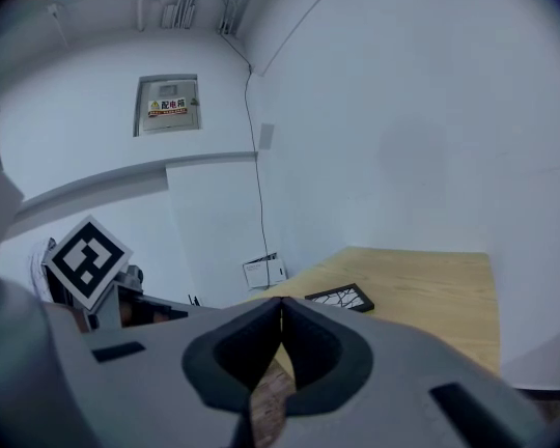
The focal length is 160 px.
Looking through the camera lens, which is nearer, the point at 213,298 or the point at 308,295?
the point at 308,295

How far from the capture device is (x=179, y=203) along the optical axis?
88.0 centimetres

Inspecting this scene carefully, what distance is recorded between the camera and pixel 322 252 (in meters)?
0.92

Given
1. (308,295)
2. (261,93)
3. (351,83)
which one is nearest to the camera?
(308,295)

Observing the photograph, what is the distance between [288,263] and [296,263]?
3.33 inches

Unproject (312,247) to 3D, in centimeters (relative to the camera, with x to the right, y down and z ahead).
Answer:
(20.8, 14.9, 97.7)

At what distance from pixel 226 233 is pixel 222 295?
426 millimetres

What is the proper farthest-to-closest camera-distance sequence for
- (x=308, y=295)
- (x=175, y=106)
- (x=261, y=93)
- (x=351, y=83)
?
(x=261, y=93) → (x=175, y=106) → (x=351, y=83) → (x=308, y=295)

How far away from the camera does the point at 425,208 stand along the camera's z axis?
42.9 cm

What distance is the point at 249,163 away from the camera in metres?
1.11

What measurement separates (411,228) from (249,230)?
3.085 feet

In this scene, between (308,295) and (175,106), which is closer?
(308,295)

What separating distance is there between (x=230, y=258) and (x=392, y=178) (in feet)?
3.33

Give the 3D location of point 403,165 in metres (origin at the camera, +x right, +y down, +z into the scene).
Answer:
(0.448, -0.211, 0.457)

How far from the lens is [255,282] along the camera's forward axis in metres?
1.08

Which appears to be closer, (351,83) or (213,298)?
(351,83)

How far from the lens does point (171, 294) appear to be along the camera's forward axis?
2.940 ft

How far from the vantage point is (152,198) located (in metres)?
0.86

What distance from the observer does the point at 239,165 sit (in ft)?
3.51

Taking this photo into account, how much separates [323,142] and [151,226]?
1147 millimetres

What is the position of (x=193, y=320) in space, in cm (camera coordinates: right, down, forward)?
(-4.4, 5.0, 6.7)

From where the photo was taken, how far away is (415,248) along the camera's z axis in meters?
0.49

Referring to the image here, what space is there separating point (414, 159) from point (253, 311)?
0.65 meters
